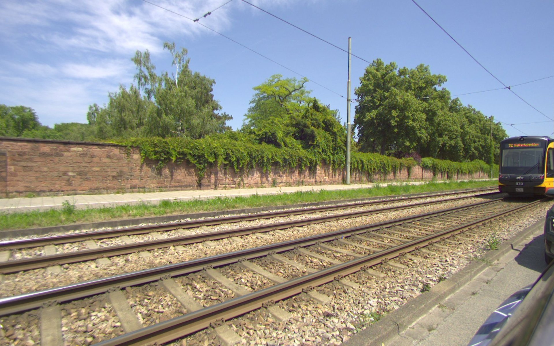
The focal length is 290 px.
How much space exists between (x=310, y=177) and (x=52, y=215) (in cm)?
1609

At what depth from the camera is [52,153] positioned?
36.1ft

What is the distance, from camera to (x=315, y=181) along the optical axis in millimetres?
21193

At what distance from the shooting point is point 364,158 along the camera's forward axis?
25.1 metres

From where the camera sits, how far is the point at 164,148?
13.4 meters

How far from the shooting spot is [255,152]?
17.0 metres

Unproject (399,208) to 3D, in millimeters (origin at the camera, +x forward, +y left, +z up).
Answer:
(11386, -5004, -1475)

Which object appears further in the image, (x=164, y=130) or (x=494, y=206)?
(x=164, y=130)

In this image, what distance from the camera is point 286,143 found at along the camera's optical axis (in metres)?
19.6

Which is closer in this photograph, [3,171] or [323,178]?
[3,171]

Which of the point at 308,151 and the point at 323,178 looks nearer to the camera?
the point at 308,151

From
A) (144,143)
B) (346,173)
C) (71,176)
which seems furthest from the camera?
(346,173)

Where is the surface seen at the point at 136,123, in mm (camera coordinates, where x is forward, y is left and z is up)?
(40082, 19074, 6223)

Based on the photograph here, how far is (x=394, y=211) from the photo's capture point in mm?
10842

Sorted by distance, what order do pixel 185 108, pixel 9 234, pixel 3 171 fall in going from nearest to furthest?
1. pixel 9 234
2. pixel 3 171
3. pixel 185 108

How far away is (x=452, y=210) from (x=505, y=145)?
29.7 ft

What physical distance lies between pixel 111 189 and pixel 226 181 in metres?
5.66

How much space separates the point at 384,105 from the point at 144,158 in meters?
31.5

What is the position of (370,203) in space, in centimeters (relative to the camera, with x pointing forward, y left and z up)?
(1292, -439, -145)

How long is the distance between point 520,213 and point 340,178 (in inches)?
527

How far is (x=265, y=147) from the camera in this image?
58.4 feet

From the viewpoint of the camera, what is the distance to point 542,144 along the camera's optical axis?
1551 centimetres

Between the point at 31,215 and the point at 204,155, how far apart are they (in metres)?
8.56
